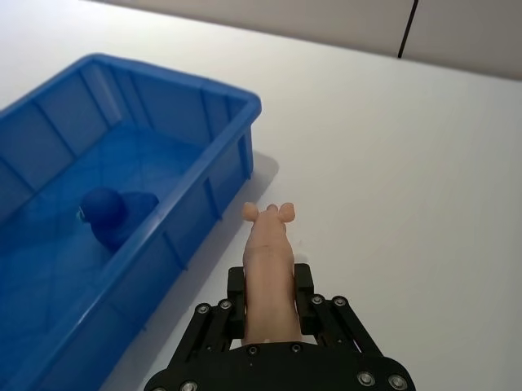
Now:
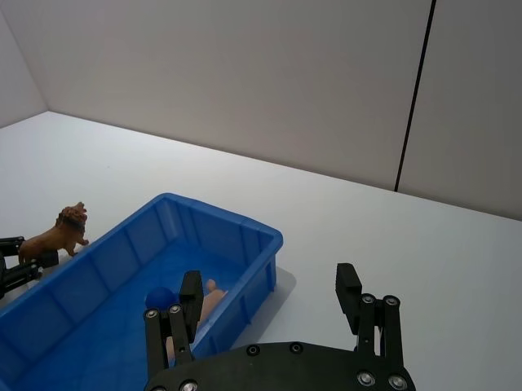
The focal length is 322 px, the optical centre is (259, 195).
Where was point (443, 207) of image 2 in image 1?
[457, 75]
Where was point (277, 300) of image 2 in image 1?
[256, 190]
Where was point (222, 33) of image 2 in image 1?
out of view
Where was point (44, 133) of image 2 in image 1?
out of view
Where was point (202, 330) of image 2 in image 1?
[147, 223]
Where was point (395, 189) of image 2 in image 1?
[399, 55]
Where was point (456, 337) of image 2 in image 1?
[477, 221]
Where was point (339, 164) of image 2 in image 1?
[329, 25]
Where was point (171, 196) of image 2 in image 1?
[103, 58]
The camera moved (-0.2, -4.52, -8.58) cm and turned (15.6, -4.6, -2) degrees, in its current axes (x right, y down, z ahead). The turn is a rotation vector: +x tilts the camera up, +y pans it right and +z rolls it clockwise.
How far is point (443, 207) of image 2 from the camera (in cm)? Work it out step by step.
Match in image 1: (457, 75)
Lens distortion: small
With the camera's turn undone = (457, 75) rotated by (-15.6, 4.6, 2) degrees = (484, 171)
Disparity in x = 484 - 443 = 41 px
Pixels from centre = 484 - 259 = 225 px
Depth = (focal length * move right - pixels from centre * move ahead) / disparity = (322 * (-0.2) - 225 * (-8.58)) / 41 = (-64.4 - (-1930.5)) / 41 = 1866.1 / 41 = 45.5 cm
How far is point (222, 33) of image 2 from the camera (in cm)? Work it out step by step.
Match in image 1: out of view, so can't triangulate
Depth ≈ 51.0 cm
